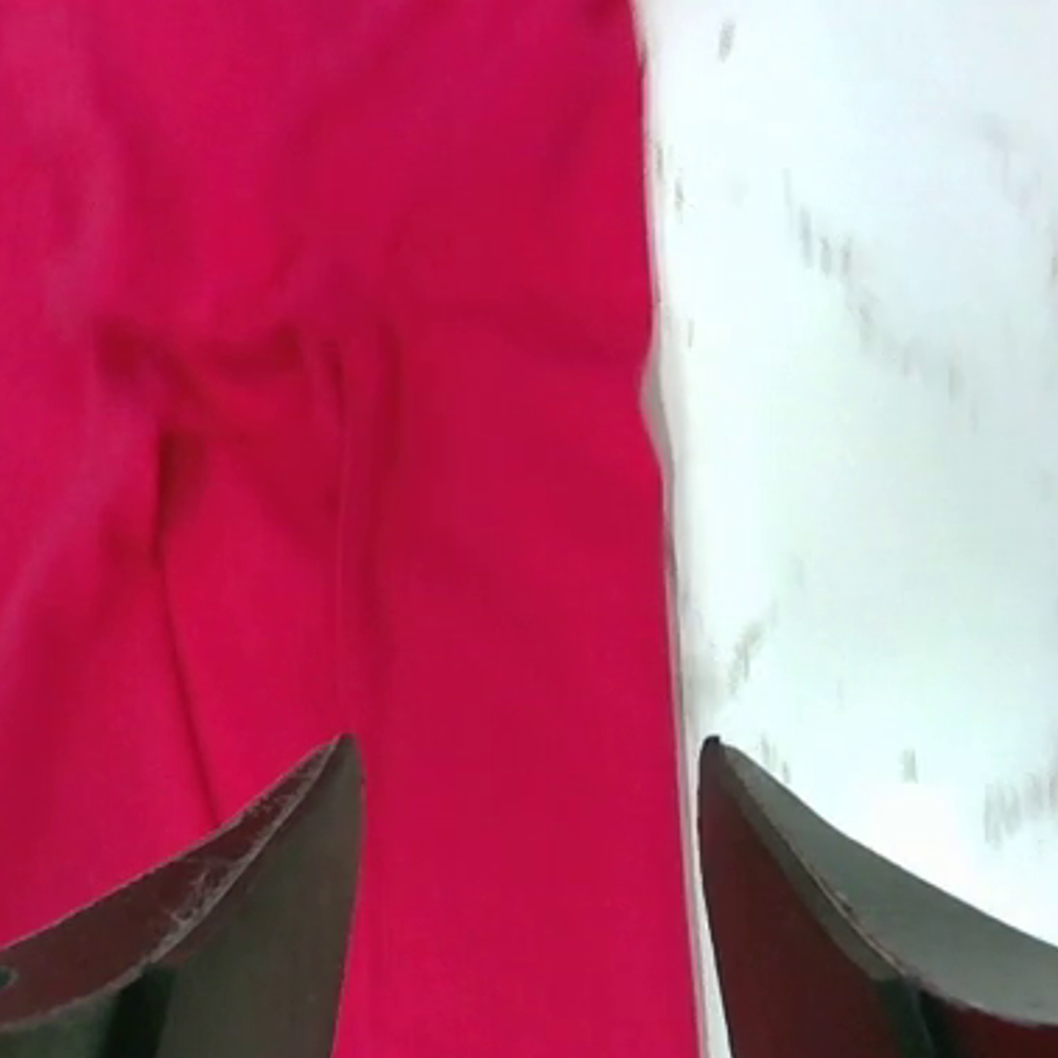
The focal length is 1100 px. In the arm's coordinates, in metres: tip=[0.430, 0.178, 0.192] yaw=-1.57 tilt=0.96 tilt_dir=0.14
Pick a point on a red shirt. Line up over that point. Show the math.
Red shirt: at (267, 365)
Where the gripper would land: (646, 739)
Error right in the picture ~ -0.115 m
Error up in the picture ~ 0.116 m
Picture right, in the arm's axes = (cos(yaw), sin(yaw)) = (cos(-1.57), sin(-1.57)) = (0.001, -1.000)
Picture up, in the arm's axes = (-sin(yaw), cos(yaw)) = (1.000, 0.001)
Move = error right * picture right + error up * picture up = -0.115 * (0.001, -1.000) + 0.116 * (1.000, 0.001) = (0.116, 0.115) m
New position = tip + move = (0.430, 0.178) + (0.116, 0.115) = (0.546, 0.293) m
Distance to move = sqrt(0.116**2 + 0.115**2) = 0.163 m
Lined up before the move (within 0.02 m)? 0.163 >= 0.02, so no
